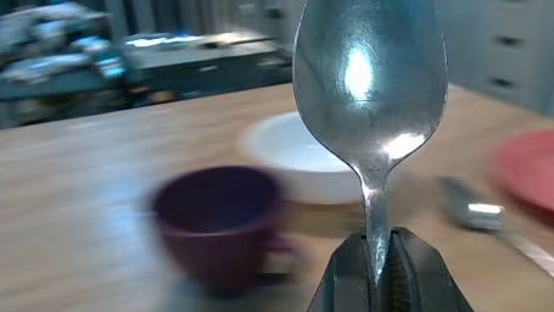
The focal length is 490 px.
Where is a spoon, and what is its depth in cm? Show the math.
Position in the image: (368, 73)
Edges: (298, 107), (442, 107)
Apparent size = 442 - 298 = 144 px
Physical size ≈ 3.6 cm
Depth = focal length · physical size / apparent size = 490 · 3.6 / 144 = 12.2 cm
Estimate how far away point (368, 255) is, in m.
0.093
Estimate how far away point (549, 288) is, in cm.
30.0
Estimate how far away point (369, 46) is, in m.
0.123
